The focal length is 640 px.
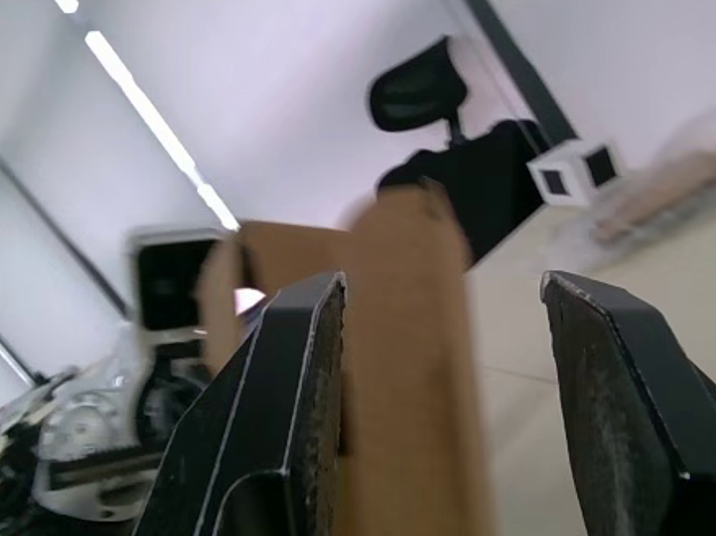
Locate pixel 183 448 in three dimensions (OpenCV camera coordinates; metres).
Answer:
(-0.017, 0.018, 0.065)

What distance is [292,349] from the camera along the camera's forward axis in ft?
0.244

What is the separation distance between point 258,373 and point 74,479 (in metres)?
0.213

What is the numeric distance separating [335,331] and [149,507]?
36 mm

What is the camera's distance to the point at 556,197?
937mm

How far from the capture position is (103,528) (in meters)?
0.336

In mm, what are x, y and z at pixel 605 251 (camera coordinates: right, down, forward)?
(258, -16, 649)

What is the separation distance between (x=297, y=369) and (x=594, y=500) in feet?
0.131

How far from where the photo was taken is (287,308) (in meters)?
0.082

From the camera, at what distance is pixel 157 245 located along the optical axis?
0.283m

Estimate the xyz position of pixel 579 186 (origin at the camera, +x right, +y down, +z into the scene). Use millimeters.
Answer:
(307, -111, 862)

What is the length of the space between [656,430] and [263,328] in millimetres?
45

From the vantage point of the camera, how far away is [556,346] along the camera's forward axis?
0.095 metres

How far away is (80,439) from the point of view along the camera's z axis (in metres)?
0.324

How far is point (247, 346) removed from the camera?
7.5 centimetres

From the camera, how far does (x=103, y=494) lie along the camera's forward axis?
0.332 meters
